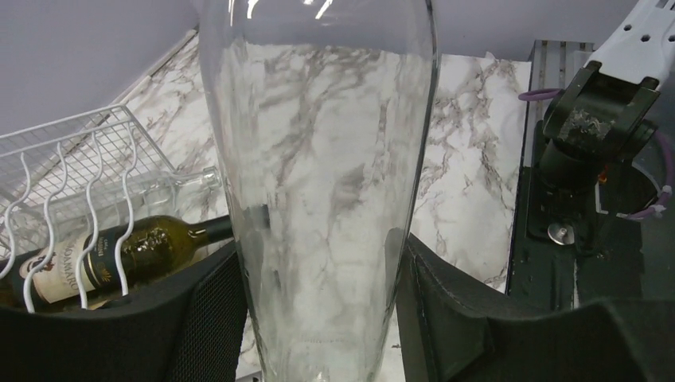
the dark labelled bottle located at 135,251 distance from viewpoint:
0.360 m
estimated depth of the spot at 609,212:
0.399 m
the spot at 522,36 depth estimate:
0.606 m
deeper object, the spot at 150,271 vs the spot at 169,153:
The spot at 169,153
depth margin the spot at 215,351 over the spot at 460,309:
0.029 m
